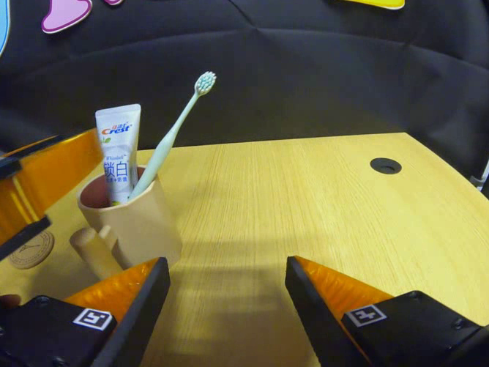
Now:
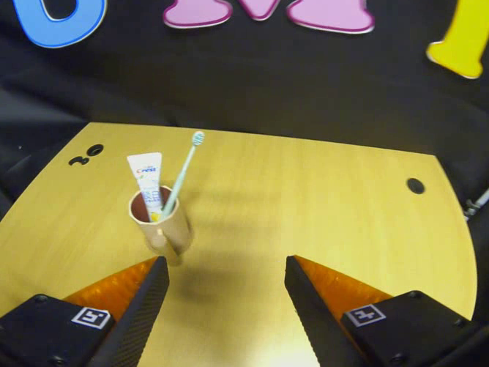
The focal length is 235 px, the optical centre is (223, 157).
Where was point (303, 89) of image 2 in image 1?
[184, 69]
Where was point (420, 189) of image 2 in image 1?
[396, 166]
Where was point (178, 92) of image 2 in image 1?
[71, 107]
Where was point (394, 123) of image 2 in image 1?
[326, 92]
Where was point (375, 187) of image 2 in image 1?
[320, 176]
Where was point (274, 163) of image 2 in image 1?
[172, 171]
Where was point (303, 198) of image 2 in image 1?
[197, 204]
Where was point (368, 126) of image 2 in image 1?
[291, 104]
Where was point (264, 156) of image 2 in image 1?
[162, 166]
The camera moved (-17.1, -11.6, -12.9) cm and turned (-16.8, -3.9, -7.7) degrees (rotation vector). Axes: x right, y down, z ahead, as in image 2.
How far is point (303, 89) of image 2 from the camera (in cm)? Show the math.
Same point in image 1: (184, 69)
Lens distortion: too large to triangulate
Depth ~ 43.1 cm
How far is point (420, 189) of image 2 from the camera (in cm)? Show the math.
Same point in image 1: (396, 166)
Lens distortion: too large to triangulate
Depth ~ 40.4 cm
